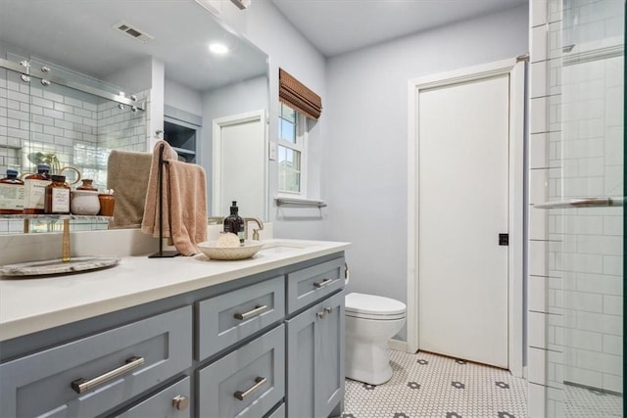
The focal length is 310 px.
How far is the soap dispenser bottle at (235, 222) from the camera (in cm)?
138.1
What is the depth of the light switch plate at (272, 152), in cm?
204.9
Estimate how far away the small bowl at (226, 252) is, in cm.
107.9
